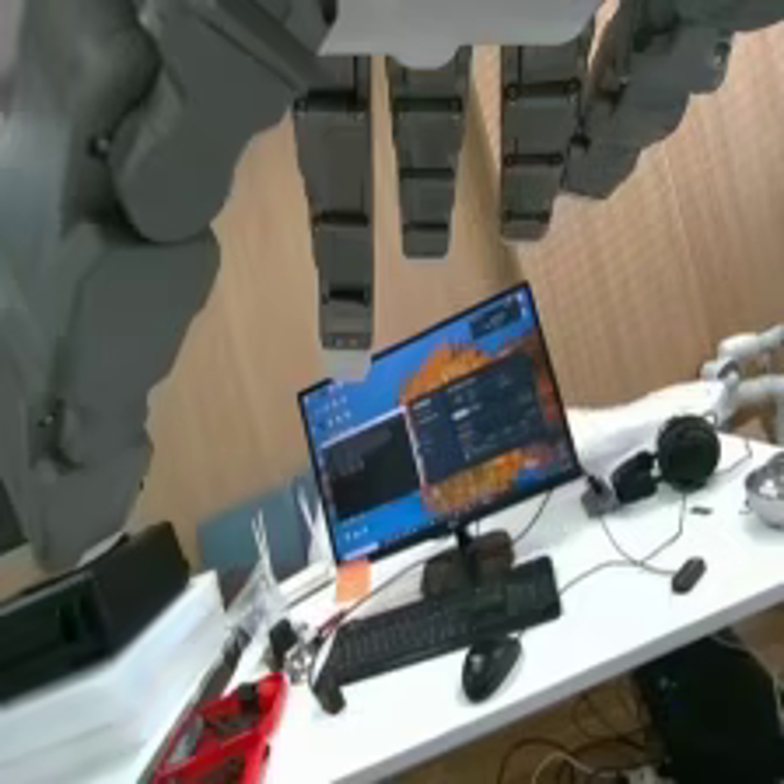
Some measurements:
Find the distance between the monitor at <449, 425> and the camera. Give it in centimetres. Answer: 103.3
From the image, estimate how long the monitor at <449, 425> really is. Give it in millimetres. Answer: 537
